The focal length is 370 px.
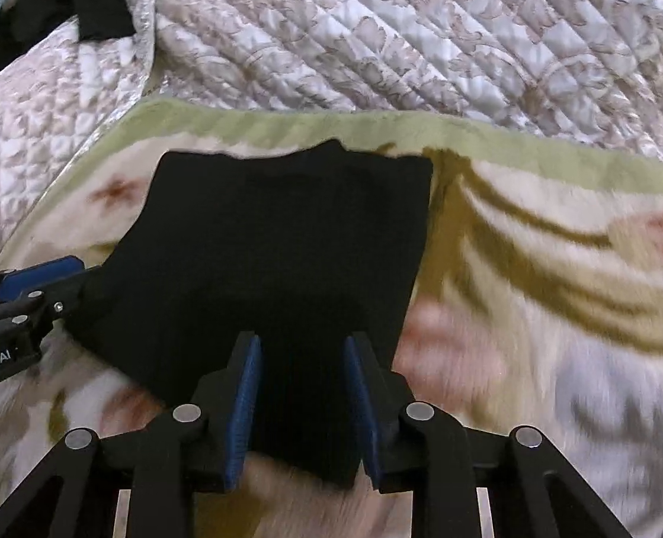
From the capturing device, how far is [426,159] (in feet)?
0.739

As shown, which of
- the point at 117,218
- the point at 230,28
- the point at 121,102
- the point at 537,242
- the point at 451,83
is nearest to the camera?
the point at 537,242

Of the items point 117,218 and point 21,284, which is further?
point 117,218

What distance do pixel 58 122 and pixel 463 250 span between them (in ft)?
1.421

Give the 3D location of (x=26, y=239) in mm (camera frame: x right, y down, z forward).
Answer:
(-297, -25, 265)

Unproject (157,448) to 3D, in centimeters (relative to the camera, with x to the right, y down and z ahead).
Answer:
(-3.5, 3.8, 6.3)

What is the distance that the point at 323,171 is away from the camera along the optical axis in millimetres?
228

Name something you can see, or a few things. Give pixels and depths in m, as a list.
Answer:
- green-edged floral blanket [568,281]: 0.184 m

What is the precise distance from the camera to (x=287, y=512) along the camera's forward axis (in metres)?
0.131

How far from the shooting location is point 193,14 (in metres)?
0.333

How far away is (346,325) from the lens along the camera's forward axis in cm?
16.3

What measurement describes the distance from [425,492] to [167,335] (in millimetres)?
160

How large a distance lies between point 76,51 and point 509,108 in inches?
19.99

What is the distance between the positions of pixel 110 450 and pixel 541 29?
0.391 meters

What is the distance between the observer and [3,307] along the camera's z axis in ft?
0.355

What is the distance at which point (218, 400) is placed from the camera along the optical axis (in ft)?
0.274

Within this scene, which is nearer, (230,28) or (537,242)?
(537,242)

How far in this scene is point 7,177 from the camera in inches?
10.49
